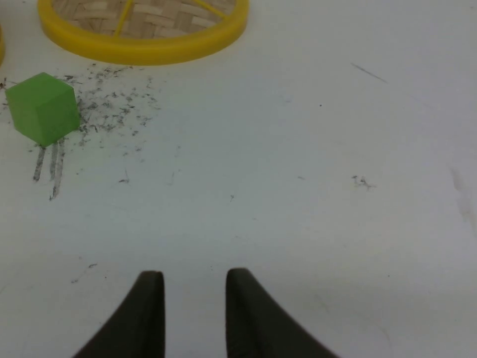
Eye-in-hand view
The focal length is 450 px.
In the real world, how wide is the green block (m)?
0.050m.
